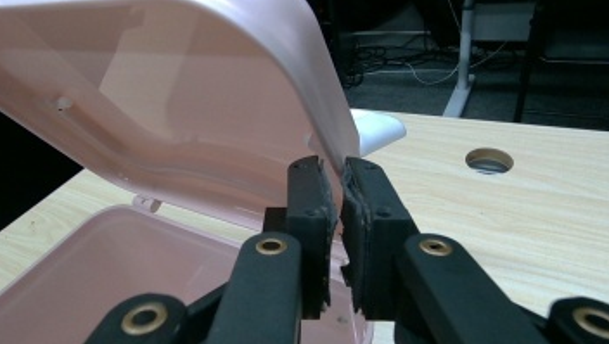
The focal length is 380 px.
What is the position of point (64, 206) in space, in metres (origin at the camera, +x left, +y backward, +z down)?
(0.328, -0.505, 0.047)

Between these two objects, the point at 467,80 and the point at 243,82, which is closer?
the point at 243,82

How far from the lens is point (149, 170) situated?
0.779 feet

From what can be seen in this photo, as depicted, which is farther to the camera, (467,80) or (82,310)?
(467,80)

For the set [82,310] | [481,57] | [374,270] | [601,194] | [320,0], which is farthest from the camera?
[481,57]

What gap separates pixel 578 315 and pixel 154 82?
170 mm

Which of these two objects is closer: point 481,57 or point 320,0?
point 320,0

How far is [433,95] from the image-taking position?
1.733 metres

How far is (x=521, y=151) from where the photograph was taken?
434 mm

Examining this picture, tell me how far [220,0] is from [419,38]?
228.6cm

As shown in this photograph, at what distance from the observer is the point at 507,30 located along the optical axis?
142.8 centimetres

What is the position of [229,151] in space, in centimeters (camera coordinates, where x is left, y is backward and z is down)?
(3.9, -19.2, -1.1)

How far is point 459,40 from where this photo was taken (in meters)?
1.931

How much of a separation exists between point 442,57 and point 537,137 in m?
1.726

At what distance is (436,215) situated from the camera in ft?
1.254

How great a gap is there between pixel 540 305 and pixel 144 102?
0.317m

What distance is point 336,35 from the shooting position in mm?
1670

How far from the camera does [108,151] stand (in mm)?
233

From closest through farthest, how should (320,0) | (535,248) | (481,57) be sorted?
(535,248)
(320,0)
(481,57)

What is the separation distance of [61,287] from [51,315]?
19 mm

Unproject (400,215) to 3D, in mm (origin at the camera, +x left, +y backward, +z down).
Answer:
(-19, -76, 9)

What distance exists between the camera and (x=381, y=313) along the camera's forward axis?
78 mm

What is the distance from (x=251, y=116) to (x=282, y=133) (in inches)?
0.60
